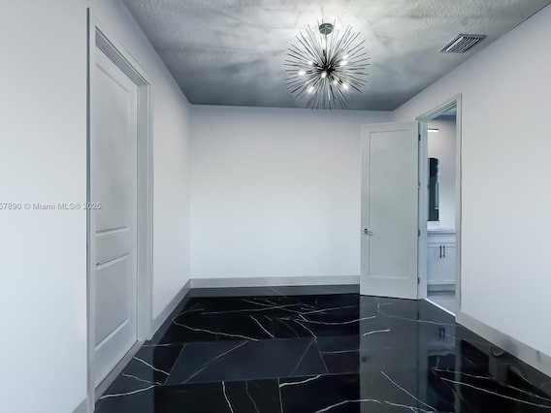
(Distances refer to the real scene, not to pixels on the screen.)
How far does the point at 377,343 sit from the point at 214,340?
152cm

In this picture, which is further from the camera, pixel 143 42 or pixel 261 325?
pixel 261 325

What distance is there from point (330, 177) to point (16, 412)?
13.1 feet

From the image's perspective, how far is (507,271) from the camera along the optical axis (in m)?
2.46

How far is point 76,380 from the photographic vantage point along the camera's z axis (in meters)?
1.69

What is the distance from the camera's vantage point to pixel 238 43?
2663 mm

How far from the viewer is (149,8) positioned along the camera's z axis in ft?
7.29

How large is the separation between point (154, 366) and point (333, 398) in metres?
1.39

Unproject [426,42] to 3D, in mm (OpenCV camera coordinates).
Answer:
(1354, -1470, 2575)

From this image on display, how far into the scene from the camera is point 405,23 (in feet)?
7.65

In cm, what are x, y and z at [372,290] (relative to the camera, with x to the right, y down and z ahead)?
(136, 118, 406)

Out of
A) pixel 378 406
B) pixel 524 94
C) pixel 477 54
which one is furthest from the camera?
pixel 477 54

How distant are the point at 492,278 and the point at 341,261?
216cm

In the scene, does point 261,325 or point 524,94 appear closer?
point 524,94

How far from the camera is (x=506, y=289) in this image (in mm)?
2472

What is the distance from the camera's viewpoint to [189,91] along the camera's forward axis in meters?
3.86

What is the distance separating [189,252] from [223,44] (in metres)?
2.84

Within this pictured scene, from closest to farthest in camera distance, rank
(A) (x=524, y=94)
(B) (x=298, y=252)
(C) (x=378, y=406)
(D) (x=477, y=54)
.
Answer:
(C) (x=378, y=406) < (A) (x=524, y=94) < (D) (x=477, y=54) < (B) (x=298, y=252)

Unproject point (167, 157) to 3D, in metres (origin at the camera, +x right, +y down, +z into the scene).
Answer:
(-1.16, -0.53, 3.23)

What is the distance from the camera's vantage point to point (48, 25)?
1.48 metres

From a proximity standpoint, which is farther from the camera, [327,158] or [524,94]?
[327,158]

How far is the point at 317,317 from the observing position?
10.9 ft

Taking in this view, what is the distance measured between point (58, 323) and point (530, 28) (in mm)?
3750
